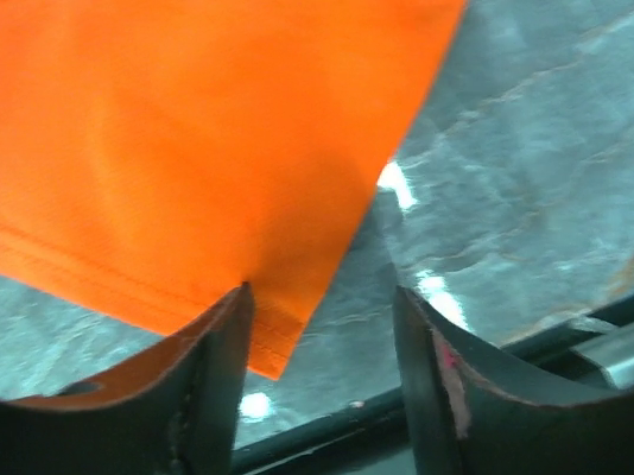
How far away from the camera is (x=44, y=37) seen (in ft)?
0.46

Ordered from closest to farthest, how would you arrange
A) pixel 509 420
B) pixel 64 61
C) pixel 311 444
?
pixel 509 420, pixel 64 61, pixel 311 444

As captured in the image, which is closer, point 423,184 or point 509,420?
point 509,420

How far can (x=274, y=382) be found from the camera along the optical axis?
16.0 centimetres

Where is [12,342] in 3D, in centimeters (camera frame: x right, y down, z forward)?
(-10.2, 3.5, 15.7)

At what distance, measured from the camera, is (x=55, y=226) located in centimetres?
15.0

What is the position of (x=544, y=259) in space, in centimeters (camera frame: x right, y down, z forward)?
(7.6, 0.7, 15.3)

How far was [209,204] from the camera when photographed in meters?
0.15

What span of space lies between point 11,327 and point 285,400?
0.313 feet

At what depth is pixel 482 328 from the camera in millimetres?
157

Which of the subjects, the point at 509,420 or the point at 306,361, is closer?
the point at 509,420

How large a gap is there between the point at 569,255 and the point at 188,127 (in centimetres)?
13.1

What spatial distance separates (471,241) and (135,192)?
11.0cm

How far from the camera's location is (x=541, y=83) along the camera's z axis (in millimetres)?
144

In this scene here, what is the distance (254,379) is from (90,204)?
7.9cm

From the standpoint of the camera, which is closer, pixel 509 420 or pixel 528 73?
pixel 509 420

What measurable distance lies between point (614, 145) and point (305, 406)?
0.14m

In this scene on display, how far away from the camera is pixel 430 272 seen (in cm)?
15.4

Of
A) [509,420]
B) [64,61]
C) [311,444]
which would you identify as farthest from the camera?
[311,444]

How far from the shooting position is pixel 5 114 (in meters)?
0.14

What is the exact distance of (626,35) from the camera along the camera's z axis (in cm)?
14.1

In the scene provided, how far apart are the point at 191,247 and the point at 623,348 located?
15.8 centimetres

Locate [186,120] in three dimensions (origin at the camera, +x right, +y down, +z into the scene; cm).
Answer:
(-4.0, -3.6, 14.4)
